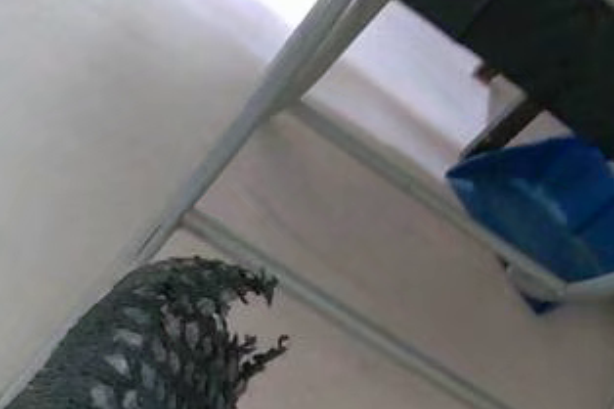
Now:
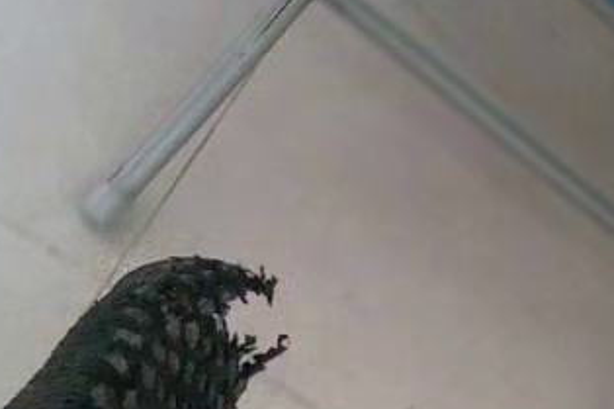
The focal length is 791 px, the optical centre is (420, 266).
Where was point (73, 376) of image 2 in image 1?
on the gripper
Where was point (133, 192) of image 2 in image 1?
out of view
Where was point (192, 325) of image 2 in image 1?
on the gripper
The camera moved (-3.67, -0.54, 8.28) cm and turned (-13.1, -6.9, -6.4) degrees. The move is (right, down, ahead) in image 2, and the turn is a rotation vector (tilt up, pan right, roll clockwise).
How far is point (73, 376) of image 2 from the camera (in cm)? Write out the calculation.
Same point in image 1: it moves with the camera, so can't triangulate
Depth: about 7.0 cm
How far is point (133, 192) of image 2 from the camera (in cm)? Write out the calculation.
Same point in image 1: out of view, so can't triangulate
Depth: about 63.0 cm
